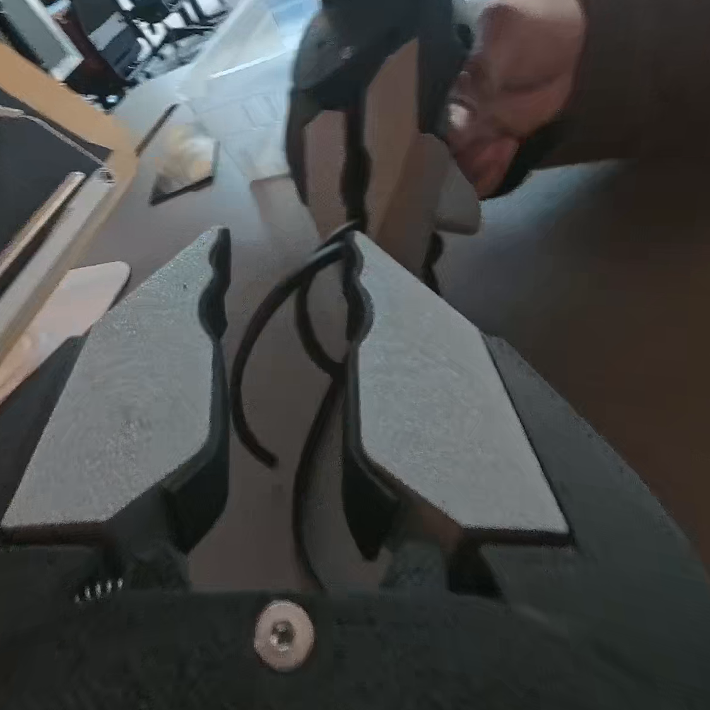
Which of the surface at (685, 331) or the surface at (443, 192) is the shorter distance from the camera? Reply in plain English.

Looking at the surface at (685, 331) and the surface at (443, 192), the camera sits closer to the surface at (443, 192).

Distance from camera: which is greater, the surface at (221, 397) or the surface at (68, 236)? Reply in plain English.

Ranking the surface at (221, 397) and the surface at (68, 236) by depth, the farther comes out as the surface at (68, 236).

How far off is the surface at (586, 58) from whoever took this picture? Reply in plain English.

The camera sees the surface at (586, 58) at a depth of 226 millimeters.

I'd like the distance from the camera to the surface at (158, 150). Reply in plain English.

From the viewpoint of this photo, the surface at (158, 150) is 559 millimeters away.

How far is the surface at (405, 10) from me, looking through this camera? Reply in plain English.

The z-distance from the camera to the surface at (405, 10) is 171 millimeters.

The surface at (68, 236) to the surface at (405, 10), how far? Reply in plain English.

The estimated distance from the surface at (405, 10) to the surface at (68, 236) is 239 millimeters.

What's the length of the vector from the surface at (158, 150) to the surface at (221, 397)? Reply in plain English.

Measured in 3D, the distance from the surface at (158, 150) to the surface at (221, 397) is 584 millimeters.

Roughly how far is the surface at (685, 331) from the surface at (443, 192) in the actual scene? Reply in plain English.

The actual distance between the surface at (685, 331) and the surface at (443, 192) is close to 120 millimeters.

